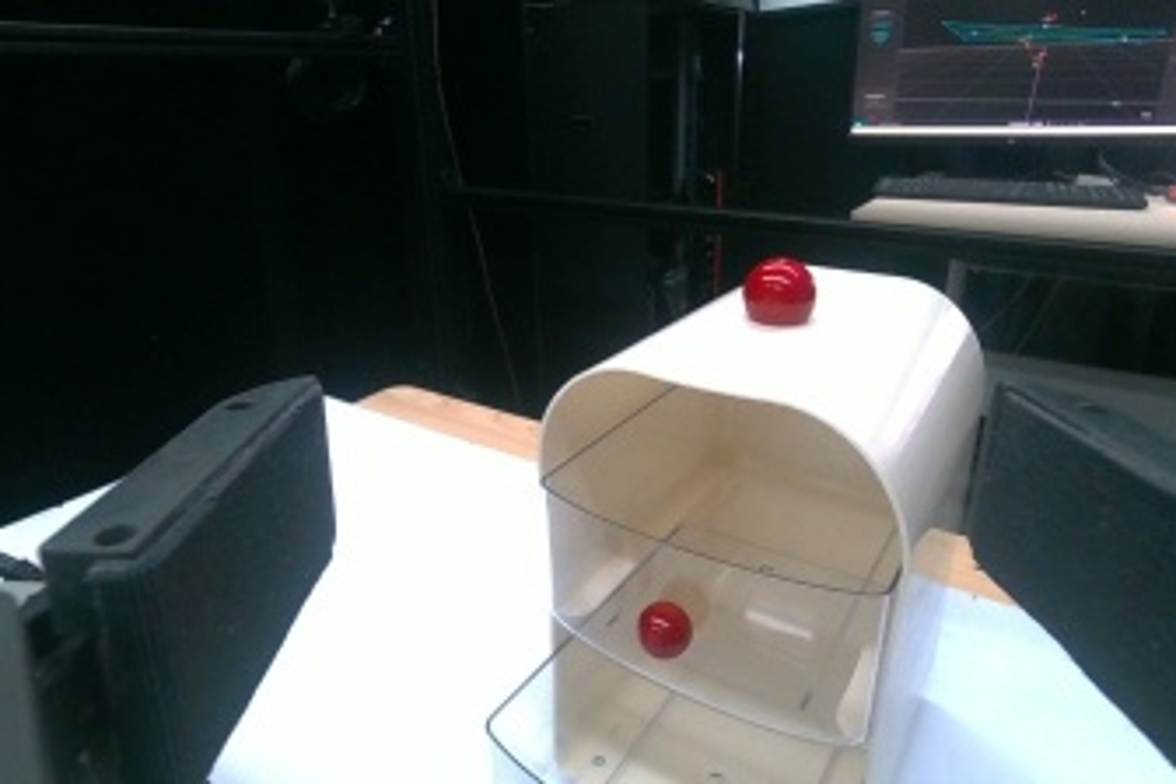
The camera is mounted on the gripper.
For a two-finger grasp, how wide is the red knob? [meters] Digits only.

0.025

What's the range from the camera to the monitor? [meters] Digits only.

1.371

